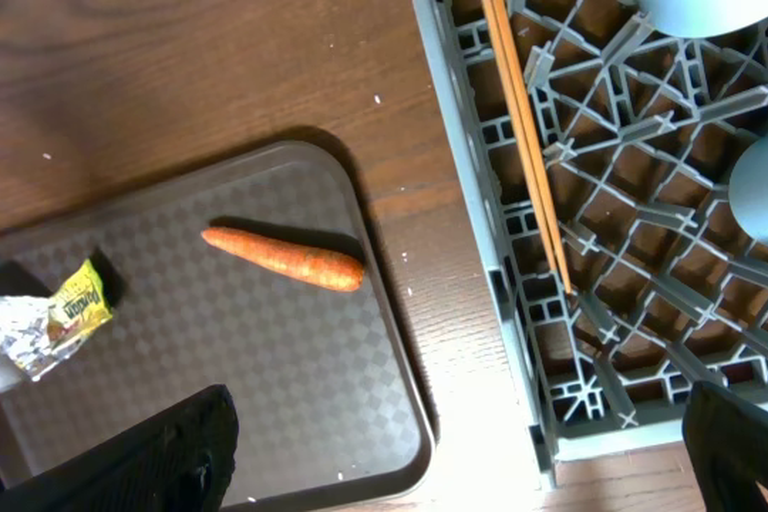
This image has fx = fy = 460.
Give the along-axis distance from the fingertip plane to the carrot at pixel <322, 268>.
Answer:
About 9.4 inches
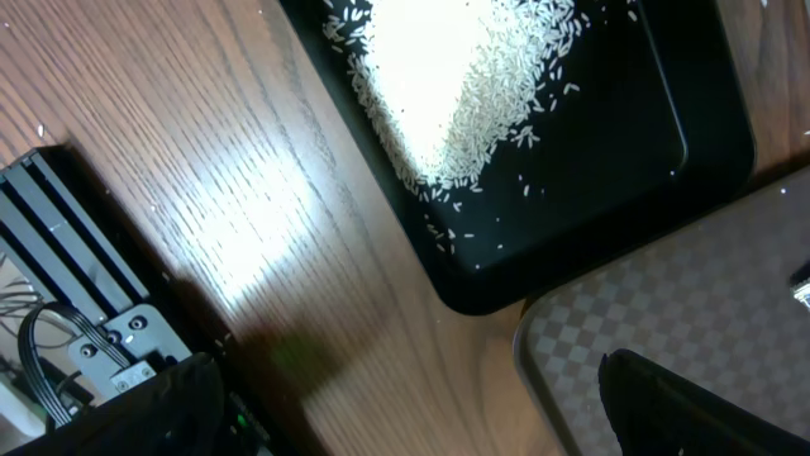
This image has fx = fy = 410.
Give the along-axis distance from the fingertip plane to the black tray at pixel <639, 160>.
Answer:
About 6.9 inches
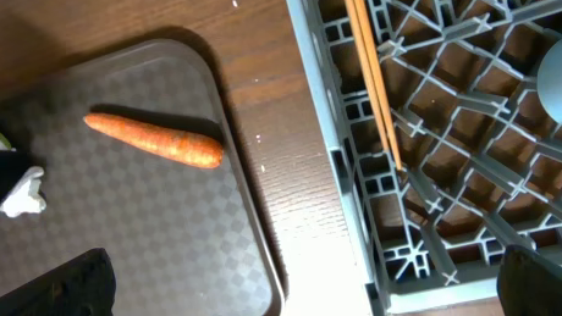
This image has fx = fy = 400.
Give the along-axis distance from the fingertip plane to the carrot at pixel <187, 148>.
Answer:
About 9.5 inches
